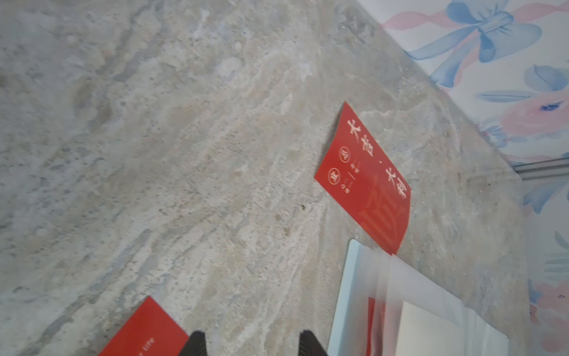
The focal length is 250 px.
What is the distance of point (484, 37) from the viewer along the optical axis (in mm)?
387

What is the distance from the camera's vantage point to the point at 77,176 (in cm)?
11.8

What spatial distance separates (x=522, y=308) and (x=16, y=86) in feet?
2.705

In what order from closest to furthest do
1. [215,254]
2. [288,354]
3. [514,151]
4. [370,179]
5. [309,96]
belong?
[215,254] < [288,354] < [309,96] < [370,179] < [514,151]

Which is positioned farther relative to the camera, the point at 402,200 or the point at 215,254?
the point at 402,200

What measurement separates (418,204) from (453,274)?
125 mm

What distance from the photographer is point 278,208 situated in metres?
0.198

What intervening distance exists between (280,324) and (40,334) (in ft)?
0.468

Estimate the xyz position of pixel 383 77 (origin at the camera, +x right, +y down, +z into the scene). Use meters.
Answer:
(0.115, -0.110, 0.327)

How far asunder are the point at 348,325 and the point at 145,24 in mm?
266

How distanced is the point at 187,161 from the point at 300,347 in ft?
0.382

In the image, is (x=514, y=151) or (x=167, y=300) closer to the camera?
(x=167, y=300)

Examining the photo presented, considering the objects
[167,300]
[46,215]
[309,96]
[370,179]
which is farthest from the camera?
[370,179]

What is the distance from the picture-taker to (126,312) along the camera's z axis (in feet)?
0.403

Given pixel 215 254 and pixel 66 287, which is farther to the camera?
pixel 215 254

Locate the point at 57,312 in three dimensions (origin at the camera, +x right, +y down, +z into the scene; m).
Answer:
(-0.108, 0.060, 0.105)

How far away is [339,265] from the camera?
0.235 metres

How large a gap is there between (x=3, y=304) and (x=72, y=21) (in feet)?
0.441

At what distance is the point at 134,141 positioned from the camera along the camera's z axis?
0.138 m

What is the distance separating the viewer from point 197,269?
0.494 ft

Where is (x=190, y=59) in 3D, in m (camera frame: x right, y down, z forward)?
(-0.064, -0.074, 0.169)

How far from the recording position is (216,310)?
0.155 m

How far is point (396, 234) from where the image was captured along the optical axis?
0.969ft
